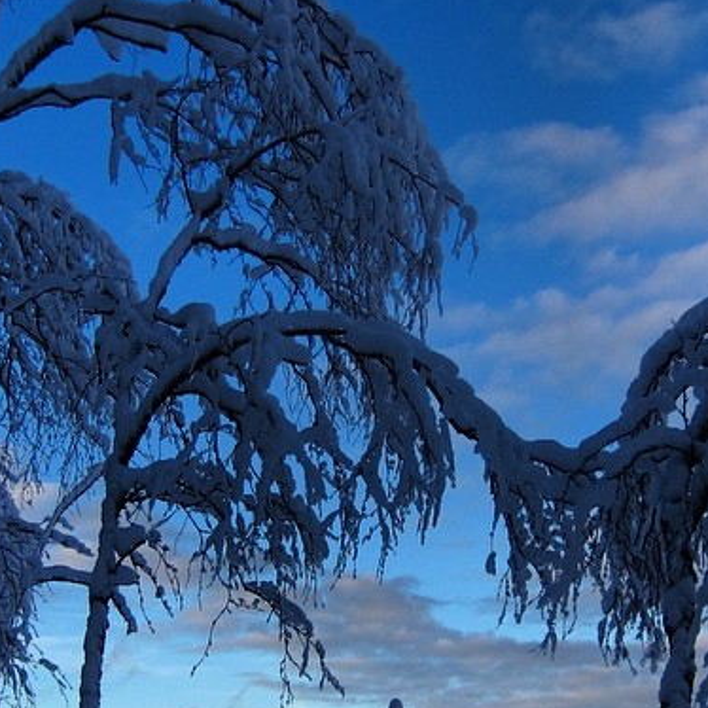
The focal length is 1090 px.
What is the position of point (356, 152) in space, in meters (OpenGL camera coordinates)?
(0.02, 0.91, -5.02)

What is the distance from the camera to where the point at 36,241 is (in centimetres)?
699

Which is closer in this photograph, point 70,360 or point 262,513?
point 262,513

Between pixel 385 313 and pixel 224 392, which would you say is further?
pixel 385 313

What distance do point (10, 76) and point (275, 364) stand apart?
6.97ft

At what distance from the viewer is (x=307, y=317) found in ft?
16.7

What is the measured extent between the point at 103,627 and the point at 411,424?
6.02 feet

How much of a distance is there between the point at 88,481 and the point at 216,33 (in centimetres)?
306

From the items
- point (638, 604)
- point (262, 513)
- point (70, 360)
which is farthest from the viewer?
point (70, 360)

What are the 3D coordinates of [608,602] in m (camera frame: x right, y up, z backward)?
(1.42, -1.38, -5.95)

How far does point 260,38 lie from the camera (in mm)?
5046

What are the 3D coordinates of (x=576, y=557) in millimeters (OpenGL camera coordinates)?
(1003, -917, -4839)

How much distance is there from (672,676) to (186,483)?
2427 millimetres

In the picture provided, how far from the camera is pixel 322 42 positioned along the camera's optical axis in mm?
5698

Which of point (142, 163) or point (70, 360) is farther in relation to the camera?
point (70, 360)

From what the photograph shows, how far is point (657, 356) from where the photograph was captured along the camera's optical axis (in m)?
5.96

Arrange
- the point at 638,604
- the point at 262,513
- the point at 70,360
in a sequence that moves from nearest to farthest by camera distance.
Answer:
the point at 262,513
the point at 638,604
the point at 70,360

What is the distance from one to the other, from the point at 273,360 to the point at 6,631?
3231 mm

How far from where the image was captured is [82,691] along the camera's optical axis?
525cm

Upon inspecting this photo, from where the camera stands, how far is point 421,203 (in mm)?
5670

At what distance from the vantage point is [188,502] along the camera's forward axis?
17.1ft

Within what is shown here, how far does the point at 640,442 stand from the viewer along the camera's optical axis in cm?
502

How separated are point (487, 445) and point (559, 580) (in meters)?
0.68
